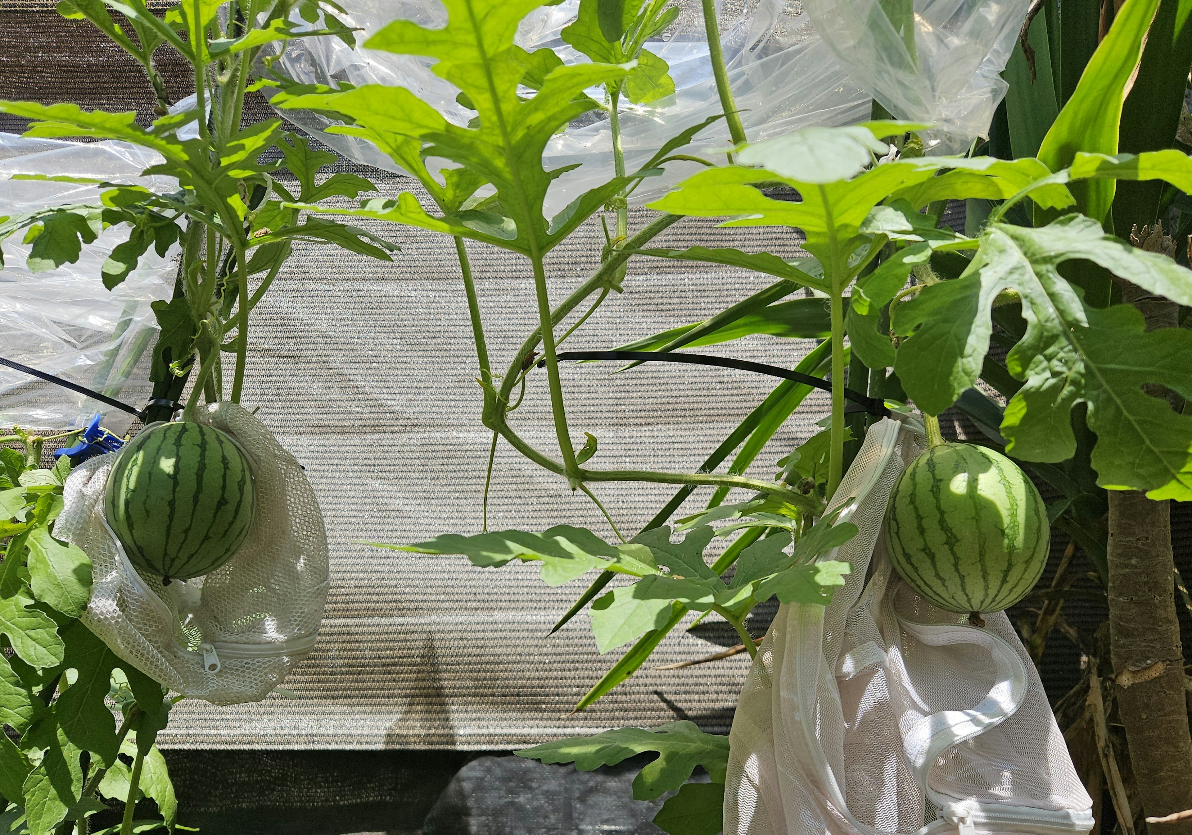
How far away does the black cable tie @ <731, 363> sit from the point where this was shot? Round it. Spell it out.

eighty-one centimetres

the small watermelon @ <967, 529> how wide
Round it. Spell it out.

ten centimetres

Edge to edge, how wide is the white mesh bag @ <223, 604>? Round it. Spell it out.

eighteen centimetres

